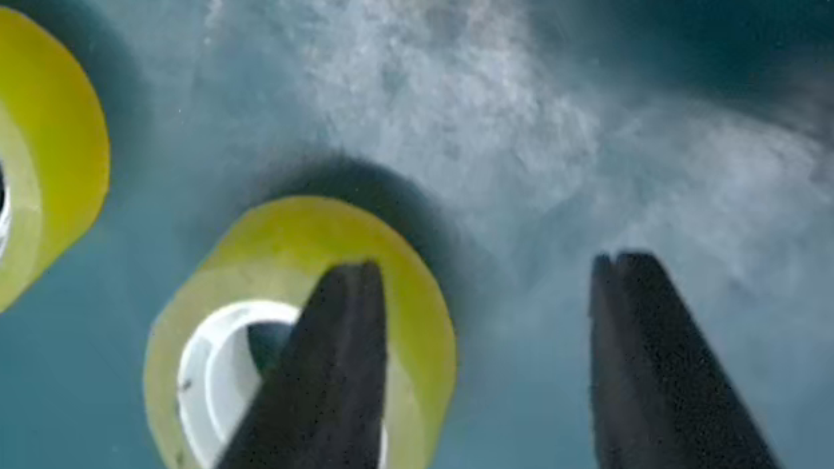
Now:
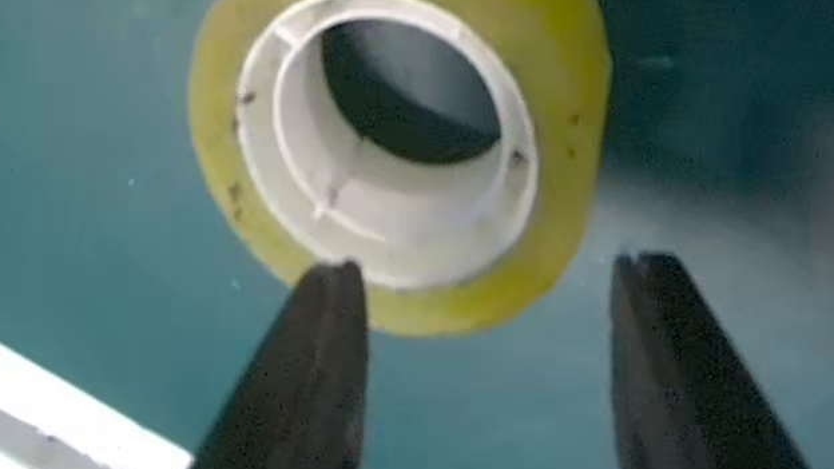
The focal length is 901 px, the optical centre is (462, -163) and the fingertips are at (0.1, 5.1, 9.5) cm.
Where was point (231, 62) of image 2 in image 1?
[171, 360]
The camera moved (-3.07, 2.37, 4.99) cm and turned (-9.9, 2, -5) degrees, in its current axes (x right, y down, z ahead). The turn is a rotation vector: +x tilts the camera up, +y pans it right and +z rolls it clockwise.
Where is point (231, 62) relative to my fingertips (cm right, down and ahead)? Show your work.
In image 1: (171, 360)
Lens distortion: small
Corrected for the turn = (171, 360) rotated by (9.9, -2, 5) degrees = (124, 148)
Shift in x = 124 - 231 = -107 px
Pixels from centre = 124 - 462 = -338 px
Depth = (focal length * move right - pixels from centre * move ahead) / shift = (901 * (-3.07) - (-338) * 4.99) / (-107) = (-2766.07 - (-1686.62)) / (-107) = -1079.45 / (-107) = 10.1 cm
Right of the camera = (x - centre x) * depth / focal length = (231 - 462) * 10.1 / 901 = -2.6 cm
Down from the camera = (y - centre y) * depth / focal length = (62 - (-163)) * 10.1 / 901 = 2.5 cm
From the fingertips = (right, down, depth) - fingertips = (-2.6, 2.5, 10.1) - (0.1, 5.1, 9.5) = (-2.7, -2.6, 0.6) cm
Is that point where the fingertips would close? no
